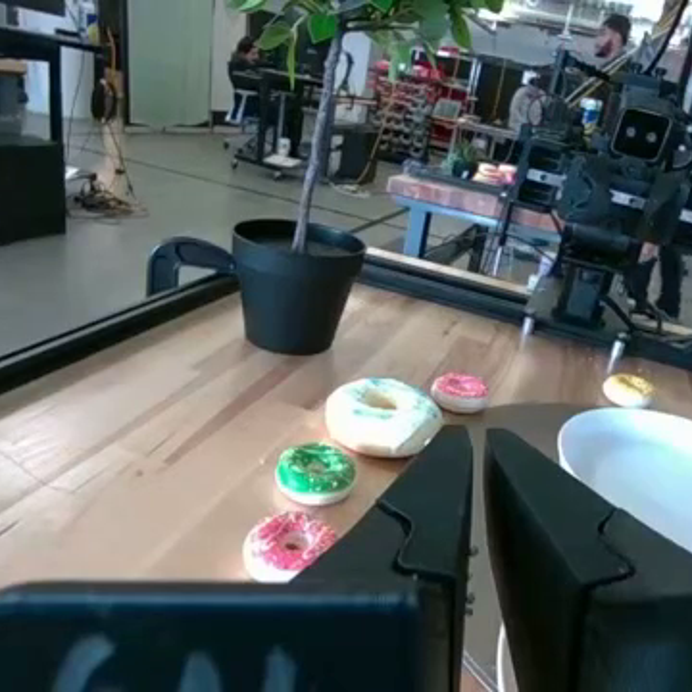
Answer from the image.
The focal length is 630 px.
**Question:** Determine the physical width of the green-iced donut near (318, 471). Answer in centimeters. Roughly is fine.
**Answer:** 5 centimeters

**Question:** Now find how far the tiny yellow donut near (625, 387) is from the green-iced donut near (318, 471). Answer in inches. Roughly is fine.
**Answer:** 14 inches

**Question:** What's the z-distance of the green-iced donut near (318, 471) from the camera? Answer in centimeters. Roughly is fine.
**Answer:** 38 centimeters

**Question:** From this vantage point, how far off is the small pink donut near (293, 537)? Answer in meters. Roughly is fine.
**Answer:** 0.32 meters

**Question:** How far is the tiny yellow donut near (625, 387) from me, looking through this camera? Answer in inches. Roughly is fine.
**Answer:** 24 inches

